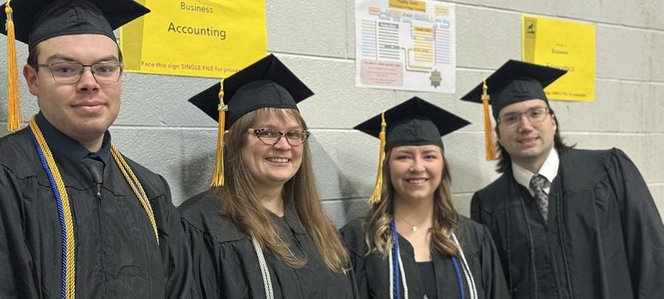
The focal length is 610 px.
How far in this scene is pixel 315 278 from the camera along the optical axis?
6.22 ft

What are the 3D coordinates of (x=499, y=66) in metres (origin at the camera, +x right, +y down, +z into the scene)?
(0.82, -0.41, 3.00)

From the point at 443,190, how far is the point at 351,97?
0.56 m

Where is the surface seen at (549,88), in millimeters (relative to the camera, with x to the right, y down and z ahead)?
(1113, -310, 3113)

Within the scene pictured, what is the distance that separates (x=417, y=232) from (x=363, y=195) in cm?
41

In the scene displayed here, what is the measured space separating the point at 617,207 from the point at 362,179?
103cm

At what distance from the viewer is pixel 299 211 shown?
208 centimetres

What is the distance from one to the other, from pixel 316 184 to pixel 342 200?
215 millimetres

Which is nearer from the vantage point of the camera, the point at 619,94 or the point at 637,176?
the point at 637,176

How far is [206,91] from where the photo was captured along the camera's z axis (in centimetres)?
201

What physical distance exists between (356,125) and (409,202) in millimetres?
438

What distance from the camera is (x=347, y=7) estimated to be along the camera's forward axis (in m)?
2.56

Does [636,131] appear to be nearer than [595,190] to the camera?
No

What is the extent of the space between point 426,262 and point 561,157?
795 mm

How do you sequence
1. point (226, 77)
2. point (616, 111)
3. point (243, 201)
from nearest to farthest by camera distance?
point (243, 201) < point (226, 77) < point (616, 111)

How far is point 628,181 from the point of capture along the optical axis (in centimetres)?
245

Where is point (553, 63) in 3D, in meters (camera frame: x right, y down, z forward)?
(1.16, -0.45, 3.17)

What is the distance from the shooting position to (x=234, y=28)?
7.48ft

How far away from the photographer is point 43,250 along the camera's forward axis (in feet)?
4.44

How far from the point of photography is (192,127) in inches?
87.0

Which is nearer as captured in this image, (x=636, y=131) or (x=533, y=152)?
(x=533, y=152)

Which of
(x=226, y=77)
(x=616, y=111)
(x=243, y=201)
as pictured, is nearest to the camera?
(x=243, y=201)

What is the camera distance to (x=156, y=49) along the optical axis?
2115 mm
